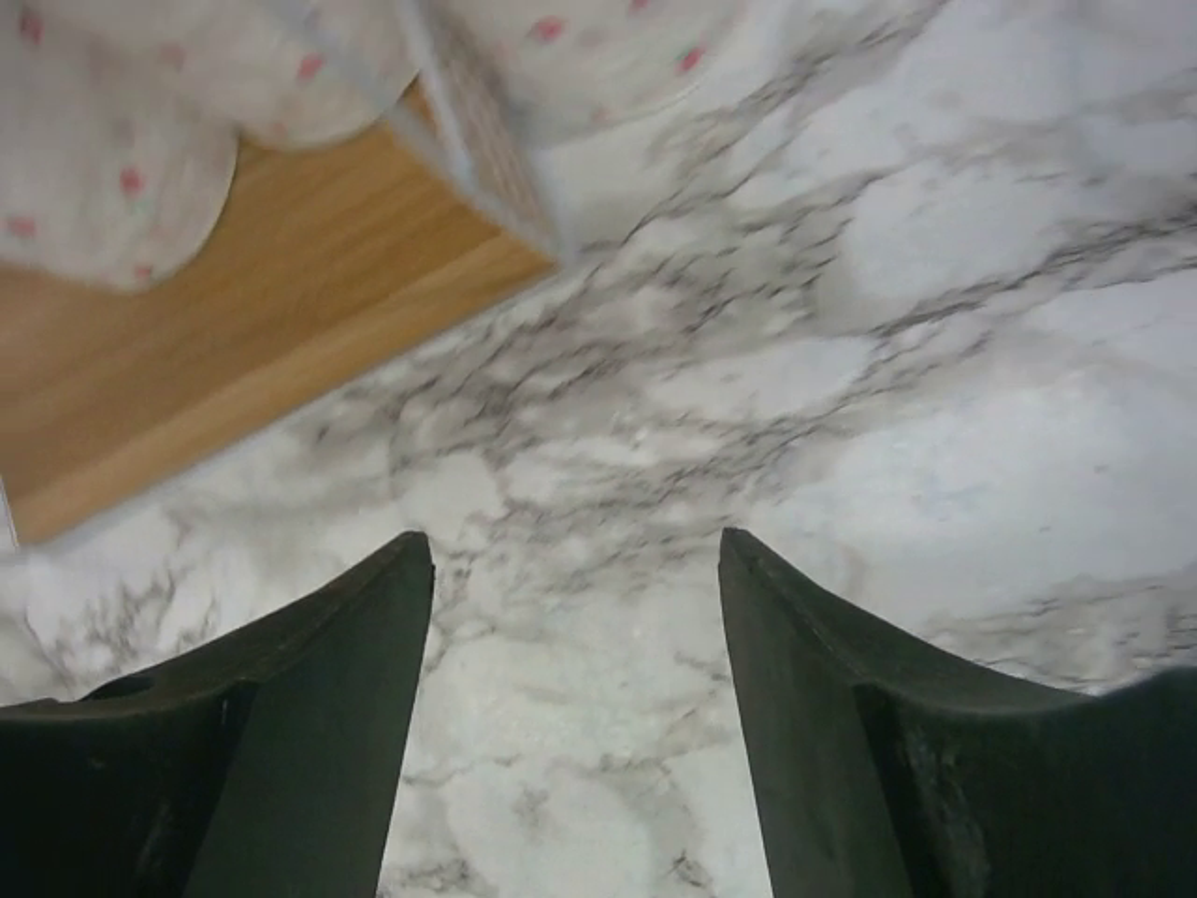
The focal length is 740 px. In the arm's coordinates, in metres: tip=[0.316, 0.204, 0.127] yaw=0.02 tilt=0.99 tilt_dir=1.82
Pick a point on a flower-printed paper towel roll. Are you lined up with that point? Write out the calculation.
Flower-printed paper towel roll: at (115, 167)
Going straight down, the gripper lands at: (692, 532)
Gap right in the picture ≈ -0.191 m
Gap up in the picture ≈ 0.132 m
Picture right, in the arm's axes = (cos(yaw), sin(yaw)) = (cos(0.02), sin(0.02)) = (1.000, 0.020)
Picture up, in the arm's axes = (-sin(yaw), cos(yaw)) = (-0.020, 1.000)
Move = gap right · picture right + gap up · picture up = -0.191 · (1.000, 0.020) + 0.132 · (-0.020, 1.000) = (-0.194, 0.128) m
Goal = tip + move = (0.316, 0.204) + (-0.194, 0.128) = (0.122, 0.332) m
Length of the move = √((-0.194)² + 0.128²) = 0.232 m
Lined up (within 0.02 m)? 0.232 ≥ 0.02, so no
